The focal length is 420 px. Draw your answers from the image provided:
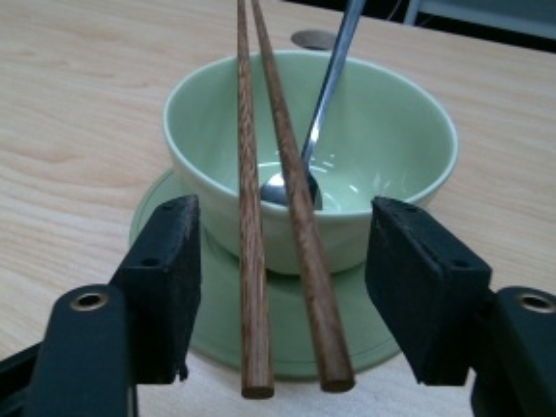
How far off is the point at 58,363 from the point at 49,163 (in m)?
0.23

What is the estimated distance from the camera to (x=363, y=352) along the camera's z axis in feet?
0.57

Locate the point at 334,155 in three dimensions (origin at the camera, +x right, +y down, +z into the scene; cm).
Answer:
(3.2, -3.0, 23.9)

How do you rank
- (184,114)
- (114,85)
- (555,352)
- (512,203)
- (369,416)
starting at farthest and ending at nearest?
1. (114,85)
2. (512,203)
3. (184,114)
4. (369,416)
5. (555,352)

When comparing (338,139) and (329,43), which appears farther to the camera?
(329,43)

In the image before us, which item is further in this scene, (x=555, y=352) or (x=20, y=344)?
(x=20, y=344)

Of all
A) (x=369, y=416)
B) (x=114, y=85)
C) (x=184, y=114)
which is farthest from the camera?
(x=114, y=85)

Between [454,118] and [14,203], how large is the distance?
301 mm

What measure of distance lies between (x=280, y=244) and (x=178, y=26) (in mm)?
343

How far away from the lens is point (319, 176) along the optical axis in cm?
24.0

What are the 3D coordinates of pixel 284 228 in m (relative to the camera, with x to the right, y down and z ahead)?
(0.002, 0.007, 0.139)

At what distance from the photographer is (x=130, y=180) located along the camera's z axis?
0.803 ft

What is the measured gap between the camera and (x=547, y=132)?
31.8cm

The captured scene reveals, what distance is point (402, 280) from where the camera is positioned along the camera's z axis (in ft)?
0.28

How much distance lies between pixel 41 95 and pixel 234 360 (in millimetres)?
258

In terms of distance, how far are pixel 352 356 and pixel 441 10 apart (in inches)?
70.25

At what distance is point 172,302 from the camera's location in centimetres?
7.3

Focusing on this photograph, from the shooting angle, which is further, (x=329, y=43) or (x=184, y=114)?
(x=329, y=43)

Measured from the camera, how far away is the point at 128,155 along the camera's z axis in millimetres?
262

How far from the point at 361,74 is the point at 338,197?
2.56 inches

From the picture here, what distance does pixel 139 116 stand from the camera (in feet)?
0.96

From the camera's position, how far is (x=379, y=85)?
0.21 meters

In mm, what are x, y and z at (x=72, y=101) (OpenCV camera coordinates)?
(-153, -80, 303)
